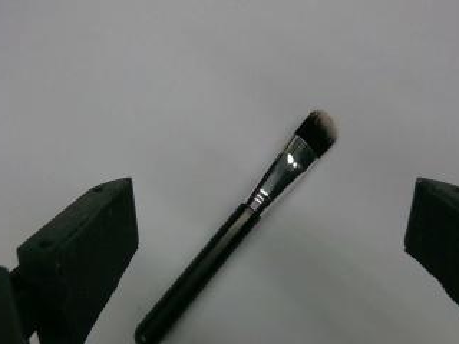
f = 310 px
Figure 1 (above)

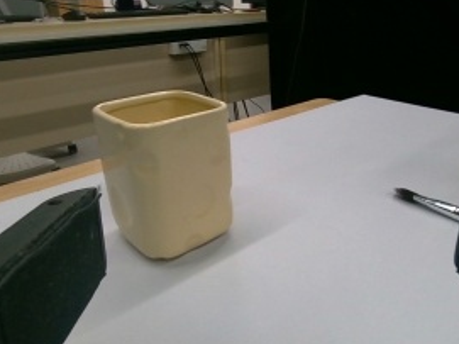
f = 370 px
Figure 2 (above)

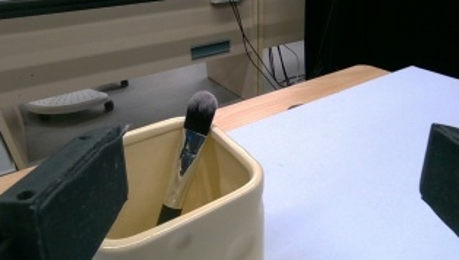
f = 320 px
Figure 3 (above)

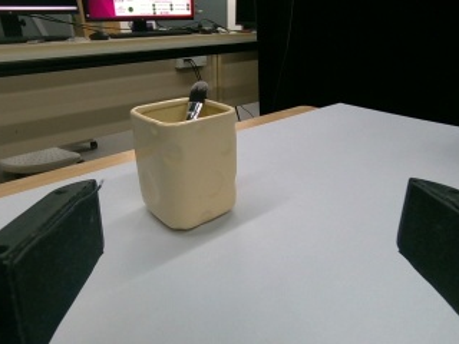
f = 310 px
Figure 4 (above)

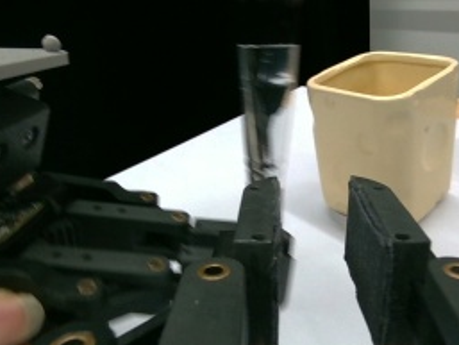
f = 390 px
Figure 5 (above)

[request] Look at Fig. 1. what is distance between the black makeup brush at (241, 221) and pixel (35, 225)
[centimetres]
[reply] 9.8 cm
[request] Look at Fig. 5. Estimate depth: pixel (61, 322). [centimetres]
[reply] 12.5 cm
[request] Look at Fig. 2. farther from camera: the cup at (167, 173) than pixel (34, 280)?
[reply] yes
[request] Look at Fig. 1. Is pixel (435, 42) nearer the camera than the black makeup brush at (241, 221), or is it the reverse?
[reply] the black makeup brush at (241, 221)
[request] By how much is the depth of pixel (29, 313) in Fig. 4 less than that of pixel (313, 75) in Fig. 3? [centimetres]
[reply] 154.3 cm
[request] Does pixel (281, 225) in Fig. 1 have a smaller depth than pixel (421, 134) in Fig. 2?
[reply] yes
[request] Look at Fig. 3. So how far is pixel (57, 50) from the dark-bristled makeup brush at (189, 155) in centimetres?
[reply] 123.1 cm
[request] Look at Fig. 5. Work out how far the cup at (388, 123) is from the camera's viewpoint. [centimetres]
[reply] 22.1 cm
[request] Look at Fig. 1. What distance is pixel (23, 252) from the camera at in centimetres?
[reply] 6.2 cm
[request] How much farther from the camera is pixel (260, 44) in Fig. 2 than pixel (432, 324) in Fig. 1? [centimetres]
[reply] 171.1 cm
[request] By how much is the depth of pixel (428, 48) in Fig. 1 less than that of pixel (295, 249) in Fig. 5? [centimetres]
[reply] 9.5 cm
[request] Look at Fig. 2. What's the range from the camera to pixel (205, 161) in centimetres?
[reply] 26.2 cm
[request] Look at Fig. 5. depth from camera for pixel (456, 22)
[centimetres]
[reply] 128.7 cm
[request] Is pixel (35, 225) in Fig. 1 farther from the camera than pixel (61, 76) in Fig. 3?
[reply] no
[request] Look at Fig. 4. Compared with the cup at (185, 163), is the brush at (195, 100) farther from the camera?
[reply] yes
